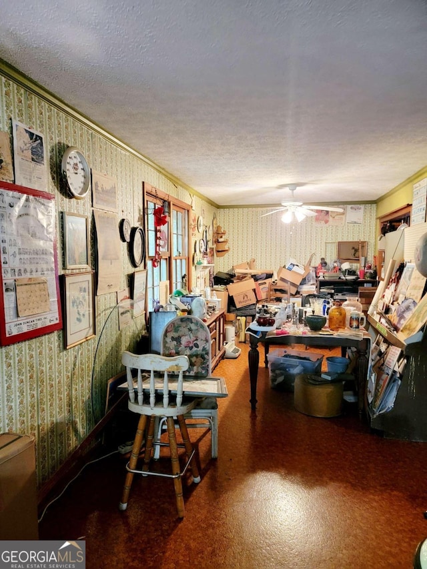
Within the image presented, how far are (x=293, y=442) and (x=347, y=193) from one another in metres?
4.06

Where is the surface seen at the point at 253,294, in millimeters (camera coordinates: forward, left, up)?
(6109, -683, -172)

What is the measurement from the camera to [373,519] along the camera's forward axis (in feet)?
6.80

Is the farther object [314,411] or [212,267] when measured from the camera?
[212,267]

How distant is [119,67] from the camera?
71.4 inches

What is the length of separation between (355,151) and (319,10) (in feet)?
6.98

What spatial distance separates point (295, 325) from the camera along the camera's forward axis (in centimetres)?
369

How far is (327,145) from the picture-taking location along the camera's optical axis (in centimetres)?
312

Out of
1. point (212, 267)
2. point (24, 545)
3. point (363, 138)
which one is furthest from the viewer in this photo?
point (212, 267)

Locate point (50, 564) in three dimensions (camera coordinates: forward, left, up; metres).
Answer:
(1.74, 0.80, -1.37)

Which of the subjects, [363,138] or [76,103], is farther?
[363,138]

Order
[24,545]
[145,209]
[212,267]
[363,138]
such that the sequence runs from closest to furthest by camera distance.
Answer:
[24,545] < [363,138] < [145,209] < [212,267]

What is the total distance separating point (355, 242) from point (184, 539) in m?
5.68

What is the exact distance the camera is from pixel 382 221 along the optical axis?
582 centimetres

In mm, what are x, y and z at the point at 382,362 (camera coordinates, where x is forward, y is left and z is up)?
(3387, -1613, -745)

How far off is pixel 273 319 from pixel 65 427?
6.95 ft

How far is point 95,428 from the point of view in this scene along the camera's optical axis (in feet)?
8.73

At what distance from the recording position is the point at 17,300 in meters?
1.94

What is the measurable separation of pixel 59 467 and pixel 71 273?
1292 millimetres

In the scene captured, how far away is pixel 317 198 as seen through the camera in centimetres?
608

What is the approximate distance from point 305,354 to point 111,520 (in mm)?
2753

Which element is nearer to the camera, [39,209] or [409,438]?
[39,209]

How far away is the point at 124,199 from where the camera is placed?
3215mm
